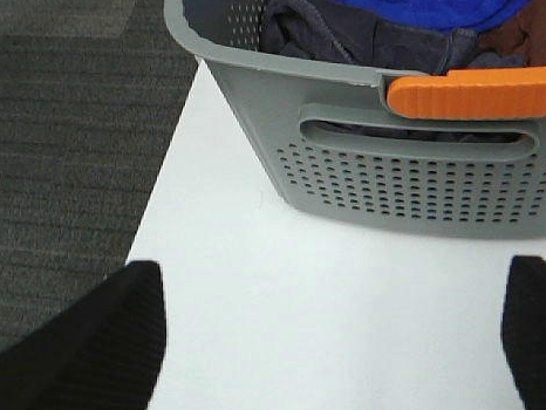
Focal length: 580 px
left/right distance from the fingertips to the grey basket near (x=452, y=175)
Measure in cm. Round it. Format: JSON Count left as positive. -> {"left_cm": -7}
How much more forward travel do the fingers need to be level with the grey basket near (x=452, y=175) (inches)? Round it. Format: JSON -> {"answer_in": 8}
